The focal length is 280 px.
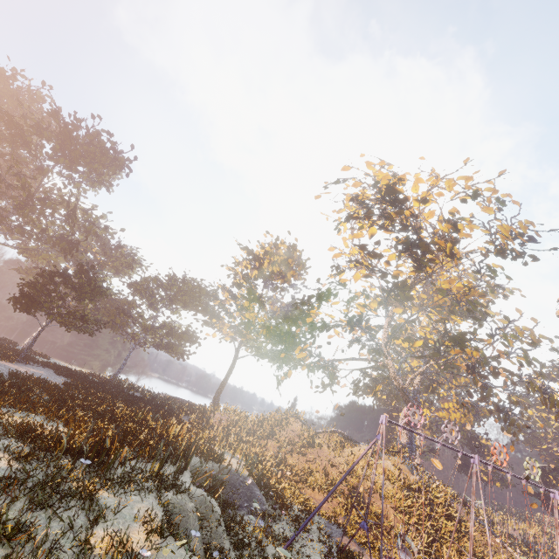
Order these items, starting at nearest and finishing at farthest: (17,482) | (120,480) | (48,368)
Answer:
(17,482)
(120,480)
(48,368)

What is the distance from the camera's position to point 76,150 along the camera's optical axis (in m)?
31.8

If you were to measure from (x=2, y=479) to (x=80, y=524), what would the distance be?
1.88 metres

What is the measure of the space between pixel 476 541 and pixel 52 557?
25908 millimetres

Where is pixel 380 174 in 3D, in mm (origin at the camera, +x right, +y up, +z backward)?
(7444, 7767, -20625)

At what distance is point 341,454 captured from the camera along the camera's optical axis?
80.9 ft

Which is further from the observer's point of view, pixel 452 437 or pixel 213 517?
pixel 452 437

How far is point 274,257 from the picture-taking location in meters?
49.0

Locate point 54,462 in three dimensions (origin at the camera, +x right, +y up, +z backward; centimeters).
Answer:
(-649, -528, -806)

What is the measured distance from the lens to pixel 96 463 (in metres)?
9.14

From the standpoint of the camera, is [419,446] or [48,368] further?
[419,446]

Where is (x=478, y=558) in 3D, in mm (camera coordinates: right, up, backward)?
(12997, -18253, -18281)

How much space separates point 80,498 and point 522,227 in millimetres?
27006

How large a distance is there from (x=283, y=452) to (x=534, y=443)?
76.4m

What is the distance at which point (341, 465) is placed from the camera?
74.5 feet

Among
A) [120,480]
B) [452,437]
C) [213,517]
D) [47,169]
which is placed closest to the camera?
[120,480]

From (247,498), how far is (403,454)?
22149 mm

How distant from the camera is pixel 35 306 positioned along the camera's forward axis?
70.8 feet

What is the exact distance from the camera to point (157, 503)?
26.3 ft

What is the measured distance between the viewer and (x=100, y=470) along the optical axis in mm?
8211

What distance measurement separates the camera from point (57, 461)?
8180 mm

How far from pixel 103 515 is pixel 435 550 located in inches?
806

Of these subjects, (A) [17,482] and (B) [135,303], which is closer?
(A) [17,482]
